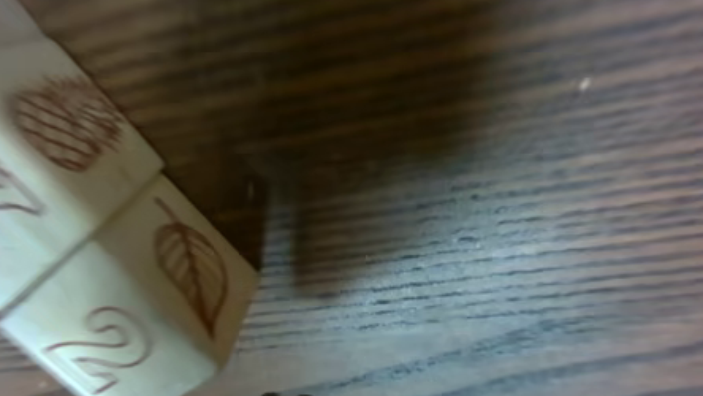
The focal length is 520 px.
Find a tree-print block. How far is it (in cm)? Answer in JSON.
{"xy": [125, 323], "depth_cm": 8.3}
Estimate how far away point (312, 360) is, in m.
0.12
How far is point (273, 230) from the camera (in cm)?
10.6
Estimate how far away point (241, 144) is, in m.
0.10
